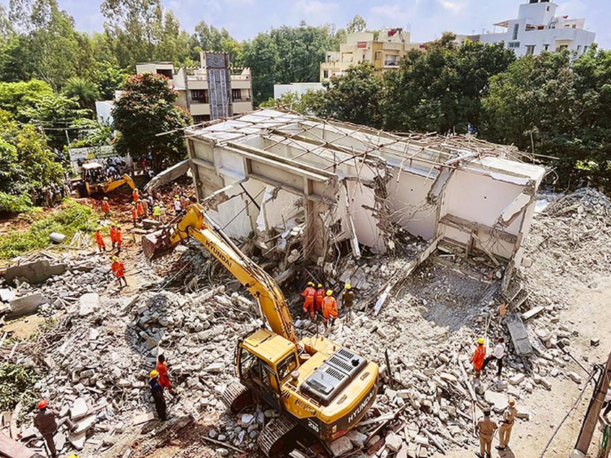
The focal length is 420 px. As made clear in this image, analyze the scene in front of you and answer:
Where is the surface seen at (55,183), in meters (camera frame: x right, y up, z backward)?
(-13.59, 2.48, -23.81)

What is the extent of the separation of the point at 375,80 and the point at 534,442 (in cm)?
2731

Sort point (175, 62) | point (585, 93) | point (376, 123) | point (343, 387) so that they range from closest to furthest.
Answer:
point (343, 387)
point (585, 93)
point (376, 123)
point (175, 62)

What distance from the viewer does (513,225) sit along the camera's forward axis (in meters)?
12.8

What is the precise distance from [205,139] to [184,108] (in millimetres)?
25033

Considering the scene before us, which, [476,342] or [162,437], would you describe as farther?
[476,342]

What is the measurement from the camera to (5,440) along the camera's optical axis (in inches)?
331

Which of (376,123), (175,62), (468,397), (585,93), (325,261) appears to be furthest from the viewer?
(175,62)

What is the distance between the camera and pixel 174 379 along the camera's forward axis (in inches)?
402

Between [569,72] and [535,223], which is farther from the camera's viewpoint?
[569,72]

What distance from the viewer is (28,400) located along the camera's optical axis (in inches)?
382

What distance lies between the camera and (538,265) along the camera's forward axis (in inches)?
550

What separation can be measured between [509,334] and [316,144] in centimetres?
963

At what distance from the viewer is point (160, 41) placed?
5245 cm

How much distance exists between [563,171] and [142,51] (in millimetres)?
48658

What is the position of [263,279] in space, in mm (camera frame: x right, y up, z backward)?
(-939, -1140, -9558)

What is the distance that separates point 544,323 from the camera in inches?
464

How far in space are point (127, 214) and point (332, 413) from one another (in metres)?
18.7

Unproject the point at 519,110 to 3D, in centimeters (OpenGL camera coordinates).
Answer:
(1110, 614, -2150)

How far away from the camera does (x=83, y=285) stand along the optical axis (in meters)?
15.1

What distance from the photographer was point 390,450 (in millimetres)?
8426

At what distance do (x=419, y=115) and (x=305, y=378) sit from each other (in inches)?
880

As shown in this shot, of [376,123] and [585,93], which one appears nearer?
[585,93]
